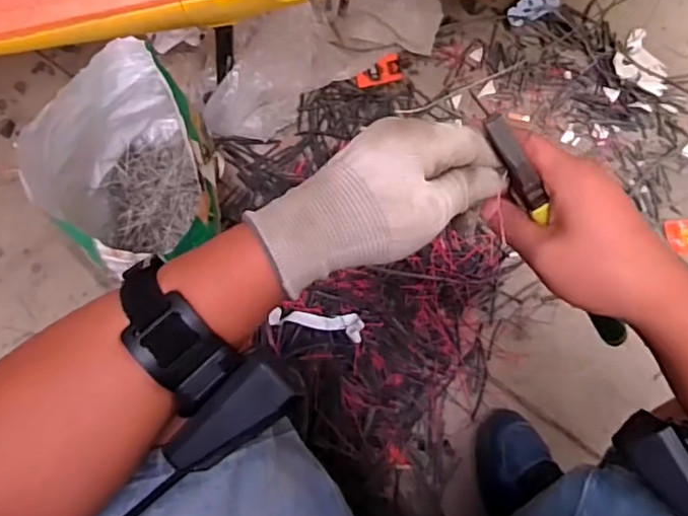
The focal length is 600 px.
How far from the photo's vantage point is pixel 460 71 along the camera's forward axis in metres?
0.927

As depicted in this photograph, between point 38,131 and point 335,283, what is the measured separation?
0.423 metres

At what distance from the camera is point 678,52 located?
3.103 ft

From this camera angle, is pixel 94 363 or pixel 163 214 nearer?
pixel 94 363

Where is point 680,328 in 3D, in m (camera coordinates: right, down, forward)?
(0.180, 0.037, 0.326)

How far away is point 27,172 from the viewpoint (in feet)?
2.071

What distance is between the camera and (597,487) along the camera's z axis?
46.5 centimetres

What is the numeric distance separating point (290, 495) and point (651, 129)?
2.563 feet

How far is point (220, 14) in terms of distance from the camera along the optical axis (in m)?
0.713

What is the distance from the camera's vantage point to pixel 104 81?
71.7cm

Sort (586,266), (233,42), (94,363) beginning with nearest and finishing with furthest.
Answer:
(94,363) < (586,266) < (233,42)

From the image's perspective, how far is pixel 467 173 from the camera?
348 millimetres

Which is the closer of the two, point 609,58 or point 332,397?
point 332,397

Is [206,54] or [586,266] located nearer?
[586,266]

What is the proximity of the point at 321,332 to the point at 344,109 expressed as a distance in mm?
338

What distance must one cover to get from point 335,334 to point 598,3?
0.686 meters

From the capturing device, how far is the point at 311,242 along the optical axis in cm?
31.5

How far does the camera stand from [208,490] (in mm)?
380

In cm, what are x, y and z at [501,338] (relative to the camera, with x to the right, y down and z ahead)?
(22.2, 11.0, 86.4)

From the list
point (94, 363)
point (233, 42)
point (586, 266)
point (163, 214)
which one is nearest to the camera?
point (94, 363)

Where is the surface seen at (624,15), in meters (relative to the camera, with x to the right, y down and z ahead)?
(0.463, -0.400, 0.946)

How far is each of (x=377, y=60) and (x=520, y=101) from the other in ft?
0.763

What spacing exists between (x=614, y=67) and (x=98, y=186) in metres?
0.795
